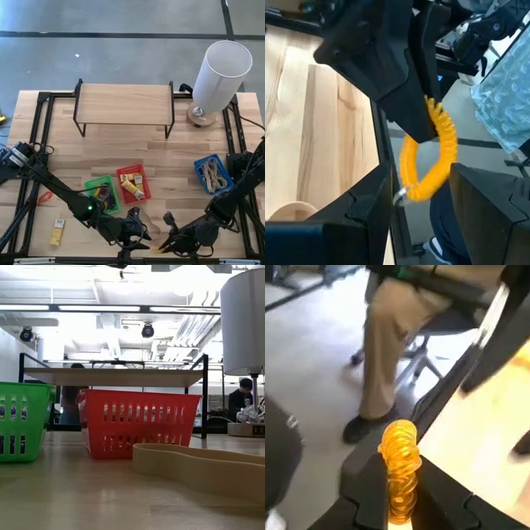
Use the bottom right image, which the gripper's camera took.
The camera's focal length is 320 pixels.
How far is the coil located at (396, 463) from the spot at pixel (385, 504)?
Answer:
Around 1.0 inches.
Depth check: which is nearer the camera, the coil located at (396, 463) or the spot at pixel (518, 400)?
Answer:
The coil located at (396, 463).
Say how far the spot at pixel (408, 371) is from the spot at pixel (476, 428).
Answer:
Around 51.9 inches.
dist the spot at pixel (424, 361) to the spot at pixel (524, 355)?
Answer:
Around 50.7 inches.
Estimate the distance from the camera to the spot at pixel (432, 443).
Answer:
Around 12.7 inches.
How far into the scene is the spot at pixel (385, 504), counting from the camera?
Answer:
Around 2.8 inches.
Estimate how far the spot at pixel (518, 400) lies from the spot at pixel (432, 443) in the physical scene.
Answer:
Around 5.7 inches.
Is the spot at pixel (476, 428) less than 7.6 inches out from the lens?
Answer:
Nope.
